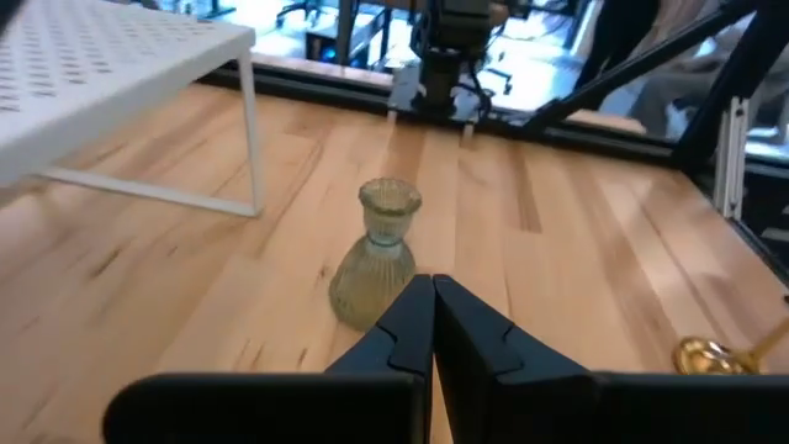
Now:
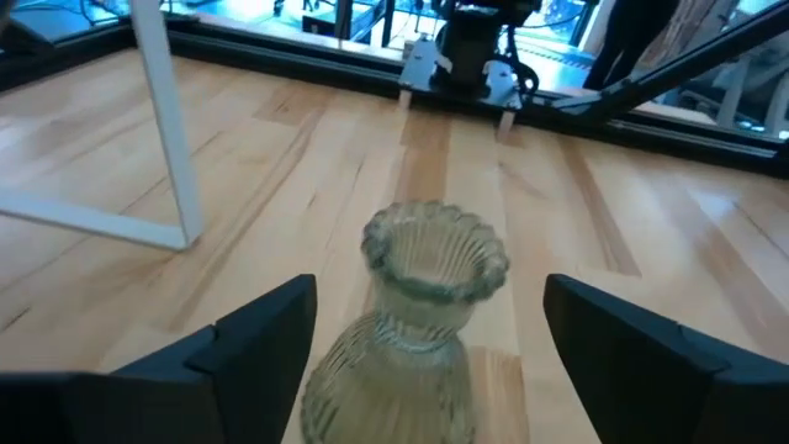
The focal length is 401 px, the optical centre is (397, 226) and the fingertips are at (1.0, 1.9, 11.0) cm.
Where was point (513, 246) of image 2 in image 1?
[458, 216]
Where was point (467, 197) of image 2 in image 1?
[431, 185]
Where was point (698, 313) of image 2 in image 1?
[574, 259]
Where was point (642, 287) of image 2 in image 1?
[541, 241]
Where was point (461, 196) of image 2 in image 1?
[427, 185]
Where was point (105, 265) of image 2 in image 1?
[210, 225]
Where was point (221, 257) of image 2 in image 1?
[276, 221]
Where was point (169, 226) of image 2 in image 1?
[243, 202]
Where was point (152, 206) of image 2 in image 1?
[231, 190]
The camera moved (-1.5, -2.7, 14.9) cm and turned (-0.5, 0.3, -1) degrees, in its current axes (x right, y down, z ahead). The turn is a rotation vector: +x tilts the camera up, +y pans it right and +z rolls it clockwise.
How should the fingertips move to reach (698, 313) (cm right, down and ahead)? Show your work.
Same point in image 1: (574, 259)
Lens distortion: small
Without the rotation = (574, 259) rotated by (0.5, -0.3, 1) degrees = (571, 258)
Shift in x = 571 - 698 = -127 px
Pixels from centre = 571 - 397 = 174 px
Depth = (focal length × move right - pixels from centre × move ahead) / shift = (401 × (-1.5) - 174 × 14.9) / (-127) = (-601.5 - 2592.6) / (-127) = -3194.1 / (-127) = 25.2 cm
Right of the camera ≈ 19.3 cm
Down from the camera ≈ 5.6 cm
Offset = (right, down, depth) - fingertips = (19.3, 5.6, 25.2) - (1.0, 1.9, 11.0) = (18.3, 3.7, 14.2) cm
Would closing now pinch that exact spot? no
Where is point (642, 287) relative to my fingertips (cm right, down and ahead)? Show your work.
Same point in image 1: (541, 241)
Lens distortion: small
Without the rotation = (541, 241) rotated by (0.5, -0.3, 1) degrees = (538, 240)
Shift in x = 538 - 642 = -104 px
Pixels from centre = 538 - 397 = 141 px
Depth = (focal length × move right - pixels from centre × move ahead) / shift = (401 × (-1.5) - 141 × 14.9) / (-104) = (-601.5 - 2100.9) / (-104) = -2702.4 / (-104) = 26.0 cm
Right of the camera ≈ 16.1 cm
Down from the camera ≈ 4.1 cm
Offset = (right, down, depth) - fingertips = (16.1, 4.1, 26.0) - (1.0, 1.9, 11.0) = (15.1, 2.2, 15.0) cm
Would closing now pinch that exact spot? no
